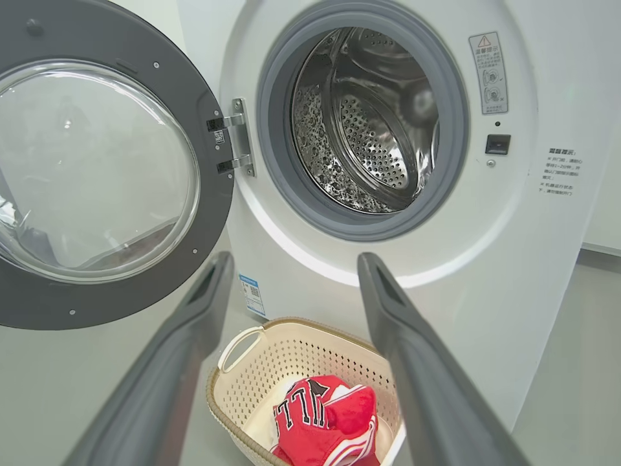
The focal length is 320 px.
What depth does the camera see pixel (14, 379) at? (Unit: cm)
65.4 cm
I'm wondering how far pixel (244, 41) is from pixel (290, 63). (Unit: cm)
8.2 cm
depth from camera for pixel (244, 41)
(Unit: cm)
50.3 cm
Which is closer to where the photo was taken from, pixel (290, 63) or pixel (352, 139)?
pixel (290, 63)
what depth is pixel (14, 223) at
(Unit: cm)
34.1 cm
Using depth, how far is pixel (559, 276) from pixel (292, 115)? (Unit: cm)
47.1 cm
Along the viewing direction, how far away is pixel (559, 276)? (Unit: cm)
37.1 cm
